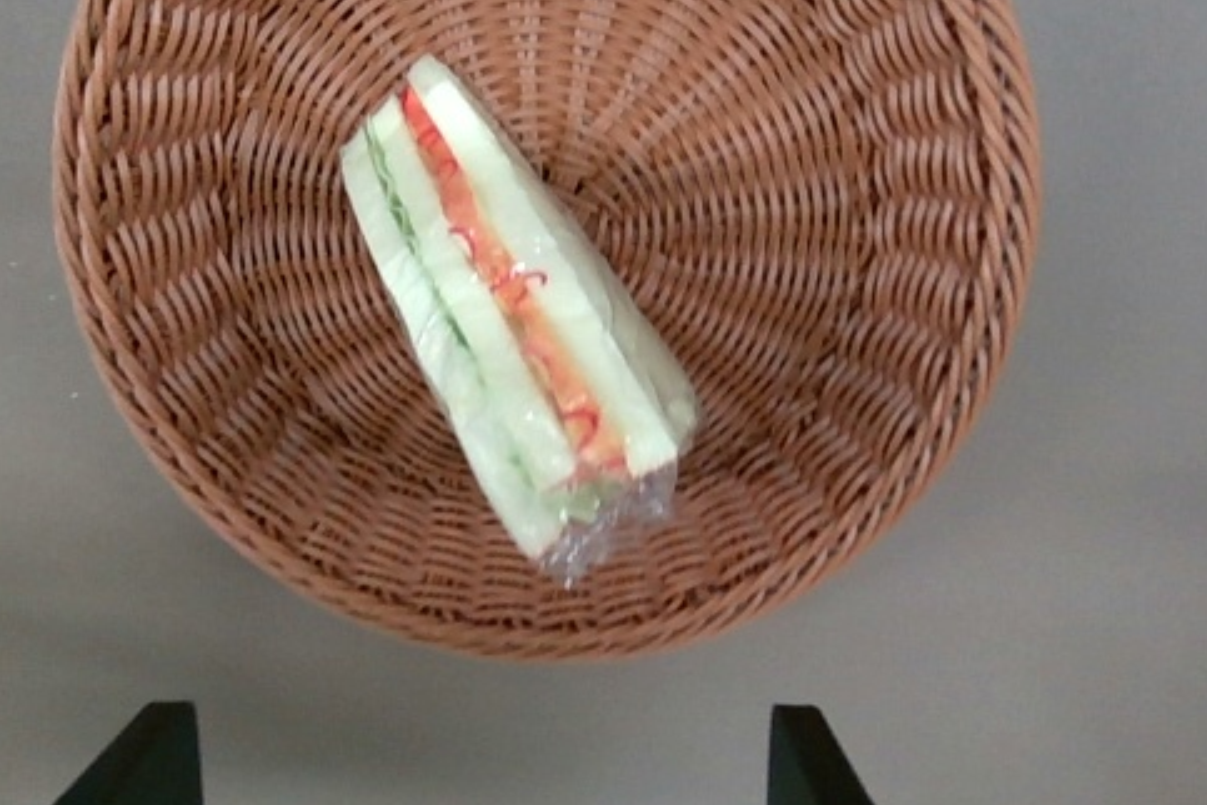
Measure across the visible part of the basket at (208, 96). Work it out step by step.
True size: about 29.0 cm
Opposite edges: (56, 227), (1035, 227)
Size in the image = 1035 - 56 = 979 px
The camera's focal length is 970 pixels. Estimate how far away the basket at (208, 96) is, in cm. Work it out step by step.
Depth = focal length * true size / size in the image = 970 * 29.0 / 979 = 28.7 cm
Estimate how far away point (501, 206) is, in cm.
26.6
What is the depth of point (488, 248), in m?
0.26
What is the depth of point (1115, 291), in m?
0.34
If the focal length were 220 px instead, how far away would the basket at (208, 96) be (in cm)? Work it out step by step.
Depth = focal length * true size / size in the image = 220 * 29.0 / 979 = 6.5 cm
